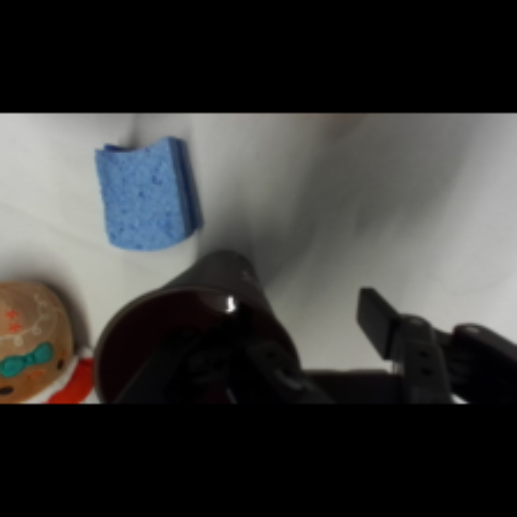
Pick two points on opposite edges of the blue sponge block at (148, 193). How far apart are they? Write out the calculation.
Real span ≈ 6.9 cm
Opposite edges: (141, 147), (158, 250)
Span in the image = √((158 - 141)² + (250 - 147)²) = 104 px
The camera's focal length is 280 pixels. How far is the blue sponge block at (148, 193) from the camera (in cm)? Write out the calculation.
Distance = focal length × real span / span in the image = 280 × 6.9 / 104 = 18.6 cm
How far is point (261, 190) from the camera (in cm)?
22.5
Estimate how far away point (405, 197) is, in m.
0.22
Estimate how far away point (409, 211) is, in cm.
22.3
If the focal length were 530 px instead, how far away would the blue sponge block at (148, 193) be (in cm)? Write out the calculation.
Distance = focal length × real span / span in the image = 530 × 6.9 / 104 = 35.2 cm
